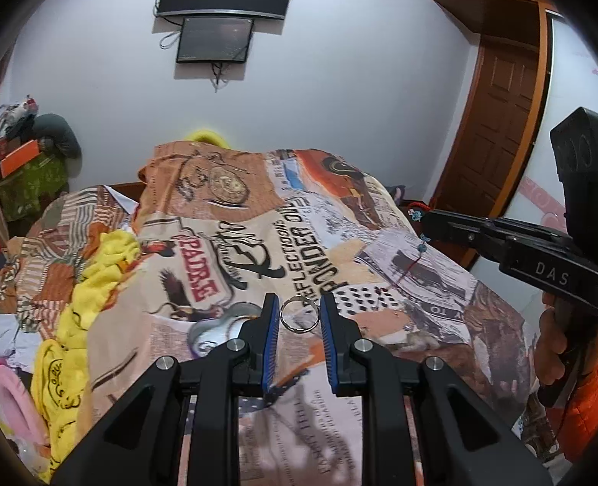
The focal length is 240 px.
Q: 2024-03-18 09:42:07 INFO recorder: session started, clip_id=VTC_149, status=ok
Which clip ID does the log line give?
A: The clip ID is VTC_149.
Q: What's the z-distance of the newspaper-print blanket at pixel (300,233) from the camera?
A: 0.453 m
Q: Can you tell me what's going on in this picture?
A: A black two-fingered gripper holds a small metal ring in front of a bed covered with a printed blanket, with a second black device held by a hand at the right.
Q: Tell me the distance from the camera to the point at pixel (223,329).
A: 0.251 m
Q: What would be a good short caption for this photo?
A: Gripper holding a ring in a bedroom
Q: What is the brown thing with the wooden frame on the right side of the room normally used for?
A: Entering or leaving a room
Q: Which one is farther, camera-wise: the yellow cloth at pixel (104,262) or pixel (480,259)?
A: Pixel (480,259)
